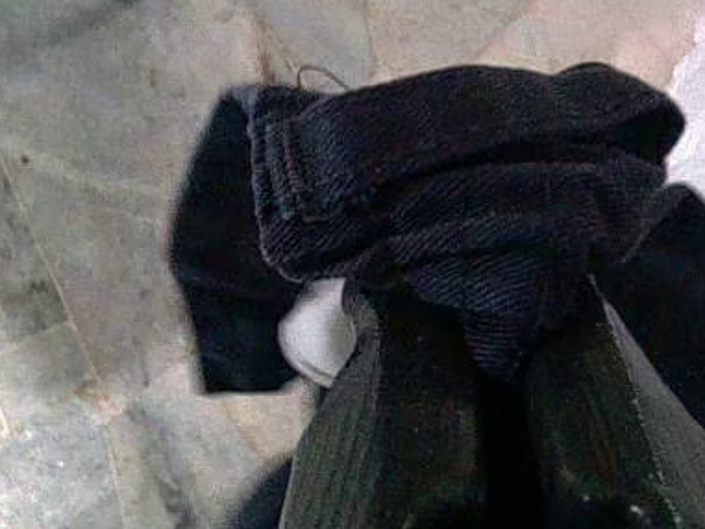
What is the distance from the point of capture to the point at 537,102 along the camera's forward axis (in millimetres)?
80

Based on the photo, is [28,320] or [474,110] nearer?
[474,110]

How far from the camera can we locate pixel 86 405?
0.717 m

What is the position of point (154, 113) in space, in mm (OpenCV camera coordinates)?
(-208, -160, 817)

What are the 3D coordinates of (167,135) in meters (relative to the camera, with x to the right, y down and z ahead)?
(-0.192, -0.134, 0.806)

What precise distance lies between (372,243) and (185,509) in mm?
654

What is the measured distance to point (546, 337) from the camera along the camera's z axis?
0.069 meters

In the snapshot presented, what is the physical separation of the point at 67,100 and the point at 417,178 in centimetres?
83.8

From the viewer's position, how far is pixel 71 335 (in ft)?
2.436

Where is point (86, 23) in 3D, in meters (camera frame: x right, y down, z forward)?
(-0.296, -0.270, 0.867)

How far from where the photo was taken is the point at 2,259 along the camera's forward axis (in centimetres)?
77.8

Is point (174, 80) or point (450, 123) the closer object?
point (450, 123)

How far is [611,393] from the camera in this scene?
6.1 centimetres

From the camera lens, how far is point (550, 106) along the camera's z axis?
80mm

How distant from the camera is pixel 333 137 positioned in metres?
0.079

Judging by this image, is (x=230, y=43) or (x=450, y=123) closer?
(x=450, y=123)

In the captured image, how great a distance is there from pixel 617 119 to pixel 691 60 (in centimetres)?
74.0

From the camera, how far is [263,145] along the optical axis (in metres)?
0.084

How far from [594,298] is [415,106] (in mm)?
27

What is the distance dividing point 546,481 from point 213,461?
661 millimetres
